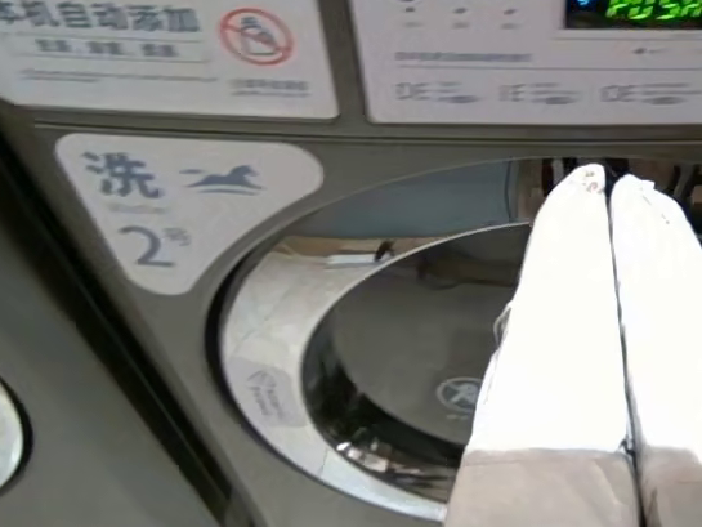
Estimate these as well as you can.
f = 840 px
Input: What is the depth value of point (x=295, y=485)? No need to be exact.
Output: 822 mm
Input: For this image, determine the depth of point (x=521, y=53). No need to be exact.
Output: 390 mm
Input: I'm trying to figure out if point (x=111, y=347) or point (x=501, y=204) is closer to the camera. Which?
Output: point (x=501, y=204)
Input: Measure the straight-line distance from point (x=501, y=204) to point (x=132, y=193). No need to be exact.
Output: 212 mm
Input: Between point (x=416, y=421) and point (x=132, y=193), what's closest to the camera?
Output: point (x=132, y=193)
